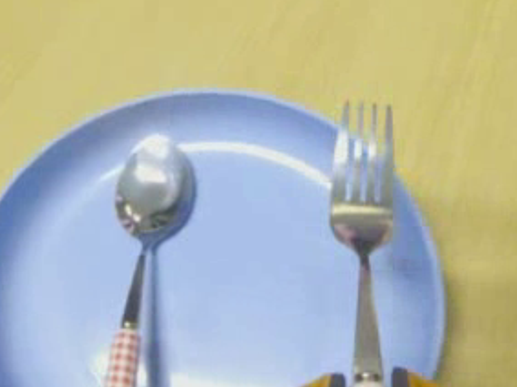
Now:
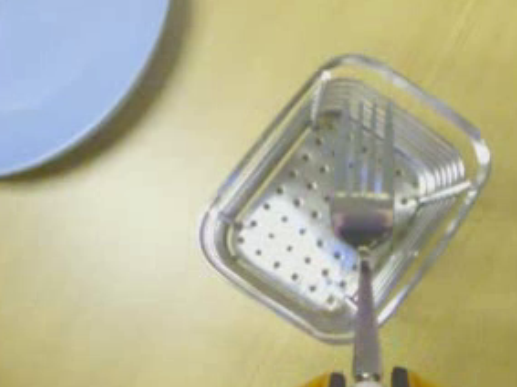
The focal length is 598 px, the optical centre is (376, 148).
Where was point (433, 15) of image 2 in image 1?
out of view
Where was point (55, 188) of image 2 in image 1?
out of view
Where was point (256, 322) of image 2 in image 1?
out of view
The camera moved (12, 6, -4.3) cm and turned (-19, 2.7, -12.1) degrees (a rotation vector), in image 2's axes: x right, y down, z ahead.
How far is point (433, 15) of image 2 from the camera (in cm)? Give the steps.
Same point in image 1: out of view, so can't triangulate
Estimated depth ≈ 34.7 cm
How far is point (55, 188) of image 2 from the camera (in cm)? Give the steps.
Same point in image 1: out of view, so can't triangulate
Estimated depth ≈ 29.7 cm
